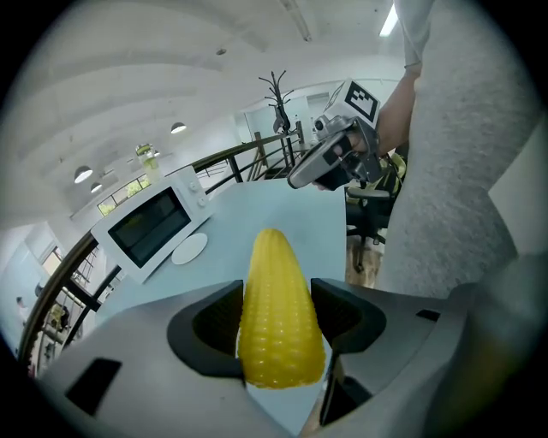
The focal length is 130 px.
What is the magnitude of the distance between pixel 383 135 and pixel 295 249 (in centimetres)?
30.2

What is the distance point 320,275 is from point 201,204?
0.525m

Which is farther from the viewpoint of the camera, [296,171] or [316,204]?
[316,204]

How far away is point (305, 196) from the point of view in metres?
0.534

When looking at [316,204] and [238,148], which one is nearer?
[316,204]

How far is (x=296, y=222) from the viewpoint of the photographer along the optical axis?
0.407 metres

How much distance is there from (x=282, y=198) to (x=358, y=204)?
0.683 metres

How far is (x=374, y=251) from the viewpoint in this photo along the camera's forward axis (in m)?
0.968

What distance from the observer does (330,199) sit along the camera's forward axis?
1.539 ft

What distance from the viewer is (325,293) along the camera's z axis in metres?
0.068

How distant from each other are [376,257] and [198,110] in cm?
622.1

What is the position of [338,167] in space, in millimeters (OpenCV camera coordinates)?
(110, -87, 203)

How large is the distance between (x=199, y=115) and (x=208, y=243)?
578.9 cm

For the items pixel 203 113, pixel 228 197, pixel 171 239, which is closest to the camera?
pixel 171 239

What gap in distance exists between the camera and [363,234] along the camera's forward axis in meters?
0.997

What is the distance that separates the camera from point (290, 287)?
8.3cm

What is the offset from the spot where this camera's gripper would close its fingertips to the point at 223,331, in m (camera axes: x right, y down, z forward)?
(-0.039, 0.016, -0.050)

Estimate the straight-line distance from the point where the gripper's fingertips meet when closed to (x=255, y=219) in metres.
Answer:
0.379

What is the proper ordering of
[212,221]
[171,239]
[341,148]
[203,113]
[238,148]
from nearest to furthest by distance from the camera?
[341,148] < [171,239] < [212,221] < [238,148] < [203,113]

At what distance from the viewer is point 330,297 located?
0.064m

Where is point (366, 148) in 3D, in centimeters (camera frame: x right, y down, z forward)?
(13.0, -9.7, 14.7)

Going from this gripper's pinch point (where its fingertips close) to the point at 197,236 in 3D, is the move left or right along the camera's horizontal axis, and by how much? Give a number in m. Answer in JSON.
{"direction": "left", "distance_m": 0.314}

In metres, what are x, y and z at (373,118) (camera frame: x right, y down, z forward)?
(0.132, -0.132, 0.122)

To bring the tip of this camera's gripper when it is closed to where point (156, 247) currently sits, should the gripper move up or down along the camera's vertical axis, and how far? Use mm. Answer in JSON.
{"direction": "down", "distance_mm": 57}

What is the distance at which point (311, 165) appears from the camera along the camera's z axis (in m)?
0.162

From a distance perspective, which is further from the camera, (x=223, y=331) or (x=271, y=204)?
(x=271, y=204)

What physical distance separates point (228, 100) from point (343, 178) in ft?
17.309
